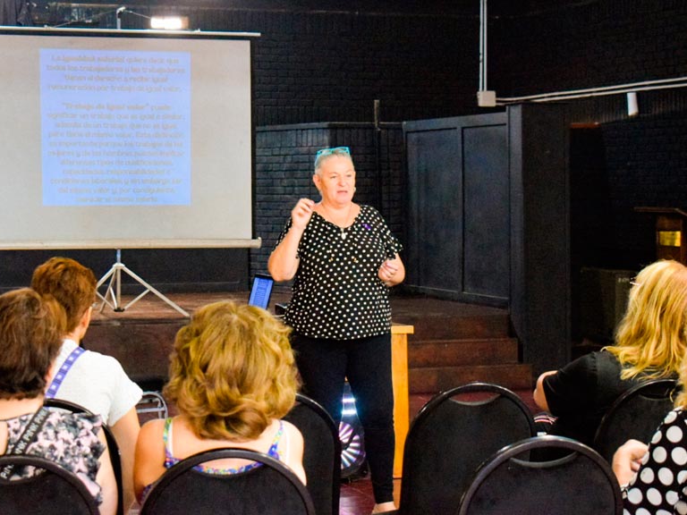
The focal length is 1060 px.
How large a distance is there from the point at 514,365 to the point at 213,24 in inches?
180

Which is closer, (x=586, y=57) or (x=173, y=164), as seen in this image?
(x=173, y=164)

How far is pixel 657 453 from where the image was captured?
7.98ft

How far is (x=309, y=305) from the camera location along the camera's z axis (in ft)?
12.0

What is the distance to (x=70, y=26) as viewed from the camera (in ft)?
30.3

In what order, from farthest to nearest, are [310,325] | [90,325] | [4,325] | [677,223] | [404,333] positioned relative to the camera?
[677,223] → [90,325] → [404,333] → [310,325] → [4,325]

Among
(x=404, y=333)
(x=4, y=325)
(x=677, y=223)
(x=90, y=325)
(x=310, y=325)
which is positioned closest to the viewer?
(x=4, y=325)

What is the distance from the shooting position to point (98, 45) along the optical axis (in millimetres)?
6626

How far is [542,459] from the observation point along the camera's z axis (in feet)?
9.99

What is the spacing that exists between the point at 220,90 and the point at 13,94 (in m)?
1.30

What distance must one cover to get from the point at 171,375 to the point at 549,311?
215 inches

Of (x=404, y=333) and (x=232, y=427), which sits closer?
(x=232, y=427)

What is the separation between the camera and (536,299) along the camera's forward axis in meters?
7.41

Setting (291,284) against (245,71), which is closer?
(245,71)

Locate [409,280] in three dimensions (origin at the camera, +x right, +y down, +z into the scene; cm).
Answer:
(56, 19, 901)

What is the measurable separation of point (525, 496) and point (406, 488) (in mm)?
660

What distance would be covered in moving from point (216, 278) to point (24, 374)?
672 cm

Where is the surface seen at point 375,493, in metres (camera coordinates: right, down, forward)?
(0.11, 0.84, 3.74)

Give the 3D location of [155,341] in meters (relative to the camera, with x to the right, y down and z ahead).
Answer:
(-1.20, 0.54, 6.70)

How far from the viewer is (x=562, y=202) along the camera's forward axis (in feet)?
24.5

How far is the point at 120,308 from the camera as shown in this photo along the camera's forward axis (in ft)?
23.2

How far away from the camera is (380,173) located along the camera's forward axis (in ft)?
29.2

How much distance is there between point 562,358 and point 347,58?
4200 millimetres
